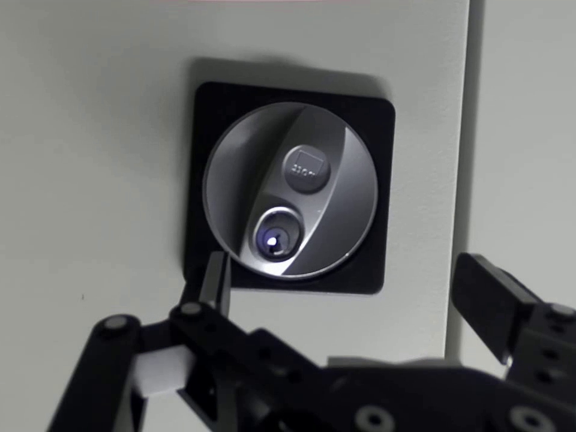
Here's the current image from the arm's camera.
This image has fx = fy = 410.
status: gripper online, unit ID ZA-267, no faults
Distance from camera to the point at (278,234): does it exceed 6.8 cm?
Answer:
yep
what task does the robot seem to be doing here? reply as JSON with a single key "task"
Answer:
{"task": "approaching a round latch-like fitting on a pale panel, possibly to turn it"}
Depth estimate for pixel (322,77), please. Report lengths in centimeters.
Answer:
18.2 cm
distance from camera to the square black plate at (372,123) (centimeters)?
Answer:
18.2 cm
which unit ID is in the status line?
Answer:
The unit ID is ZA-267.
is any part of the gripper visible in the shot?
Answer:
Yes, dark gripper parts show along the bottom of the frame.
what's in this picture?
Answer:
A round silver-grey fitting with a raised bar across it sits in a square black surround on a pale panel, with dark gripper parts in the foreground.
